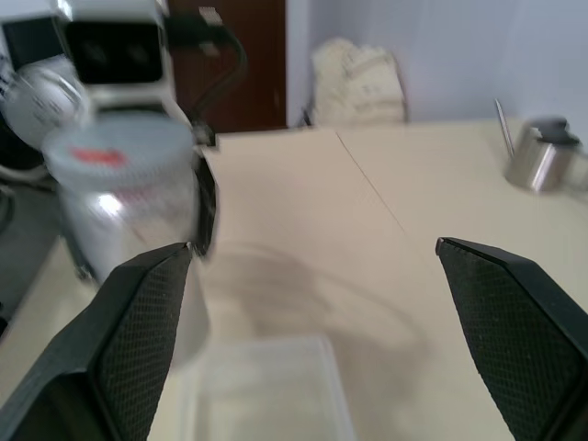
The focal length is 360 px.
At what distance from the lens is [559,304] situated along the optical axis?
6.4cm

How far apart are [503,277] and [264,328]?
0.859 ft

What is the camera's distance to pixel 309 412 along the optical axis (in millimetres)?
253

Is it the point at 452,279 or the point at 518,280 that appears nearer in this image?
the point at 518,280

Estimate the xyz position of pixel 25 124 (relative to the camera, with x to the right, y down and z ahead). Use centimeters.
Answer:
(-18.5, -6.7, 25.3)

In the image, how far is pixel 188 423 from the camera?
0.825ft

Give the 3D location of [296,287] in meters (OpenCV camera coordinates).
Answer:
(0.008, 0.066, 0.357)

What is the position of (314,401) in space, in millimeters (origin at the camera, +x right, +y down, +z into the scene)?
(19, 130, 258)

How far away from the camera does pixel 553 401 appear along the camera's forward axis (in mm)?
60

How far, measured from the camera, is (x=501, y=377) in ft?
0.240

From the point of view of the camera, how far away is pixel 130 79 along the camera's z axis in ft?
0.548

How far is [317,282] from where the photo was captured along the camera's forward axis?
1.188ft

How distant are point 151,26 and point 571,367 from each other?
18.2 centimetres

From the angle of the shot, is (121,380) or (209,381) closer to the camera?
(121,380)

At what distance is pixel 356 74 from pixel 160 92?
0.969 m

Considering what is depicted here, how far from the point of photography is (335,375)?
27.3 centimetres

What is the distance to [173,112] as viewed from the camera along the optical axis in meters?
0.183

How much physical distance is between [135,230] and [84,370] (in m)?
0.077

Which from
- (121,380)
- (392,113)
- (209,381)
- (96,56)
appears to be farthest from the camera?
(392,113)

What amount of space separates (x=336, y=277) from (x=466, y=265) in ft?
0.926

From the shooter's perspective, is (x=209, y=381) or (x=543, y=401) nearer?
(x=543, y=401)

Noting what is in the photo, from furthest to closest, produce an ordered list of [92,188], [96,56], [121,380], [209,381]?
[209,381] > [96,56] > [92,188] > [121,380]

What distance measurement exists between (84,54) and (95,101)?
0.072 feet
